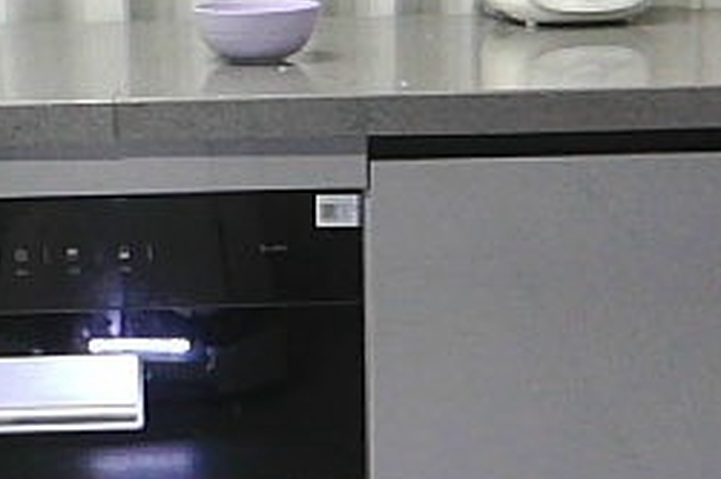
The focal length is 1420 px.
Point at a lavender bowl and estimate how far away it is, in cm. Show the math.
Position in the image: (254, 27)
Endpoints: (199, 30), (311, 30)
Size in pixels = 311 - 199 = 112 px
Physical size ≈ 11.2 cm
Distance from the camera = focal length · physical size / size in pixels = 1420 · 11.2 / 112 = 142.0 cm
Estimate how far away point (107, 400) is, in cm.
133.3
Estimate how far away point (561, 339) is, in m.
1.33
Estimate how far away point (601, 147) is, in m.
1.28
